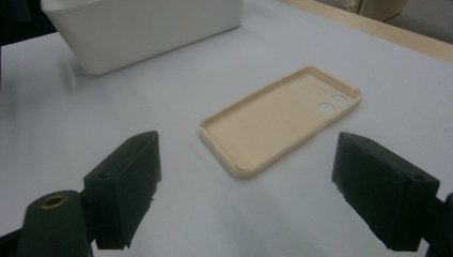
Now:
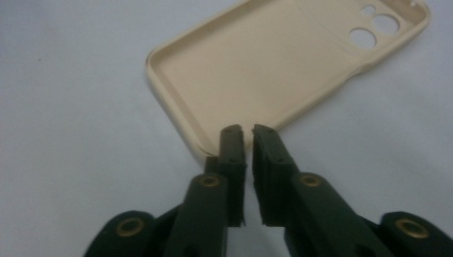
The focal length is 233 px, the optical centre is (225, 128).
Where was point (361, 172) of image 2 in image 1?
[333, 179]
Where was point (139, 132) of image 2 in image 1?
[196, 163]
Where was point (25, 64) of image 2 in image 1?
[128, 130]
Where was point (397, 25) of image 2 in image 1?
[346, 100]
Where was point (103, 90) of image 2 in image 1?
[173, 142]
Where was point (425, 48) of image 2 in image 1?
[365, 111]
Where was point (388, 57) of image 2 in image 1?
[343, 117]
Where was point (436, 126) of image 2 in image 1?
hidden
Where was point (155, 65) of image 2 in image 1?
[205, 127]
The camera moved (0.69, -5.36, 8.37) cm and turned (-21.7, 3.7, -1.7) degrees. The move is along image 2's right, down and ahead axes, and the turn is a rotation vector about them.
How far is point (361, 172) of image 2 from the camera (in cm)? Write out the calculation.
In image 1: (333, 179)
Lens distortion: small
With the camera's turn undone = (333, 179) rotated by (21.7, -3.7, 1.7) degrees = (314, 92)
Parallax in y = 92 − 172 = -80 px
Pixels from centre = 92 − 128 = -36 px
Depth = (focal length × move down − pixels from centre × move ahead) ÷ parallax = (233 × (-5.36) − (-36) × 8.37) ÷ (-80) = (-1248.88 − (-301.32)) ÷ (-80) = -947.56 ÷ (-80) = 11.8 cm
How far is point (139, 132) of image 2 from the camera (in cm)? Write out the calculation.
In image 1: (196, 163)
Lens distortion: small
With the camera's turn undone = (196, 163) rotated by (21.7, -3.7, 1.7) degrees = (180, 72)
Parallax in y = 72 − 132 = -60 px
Pixels from centre = 72 − 128 = -56 px
Depth = (focal length × move down − pixels from centre × move ahead) ÷ parallax = (233 × (-5.36) − (-56) × 8.37) ÷ (-60) = (-1248.88 − (-468.72)) ÷ (-60) = -780.16 ÷ (-60) = 13.0 cm
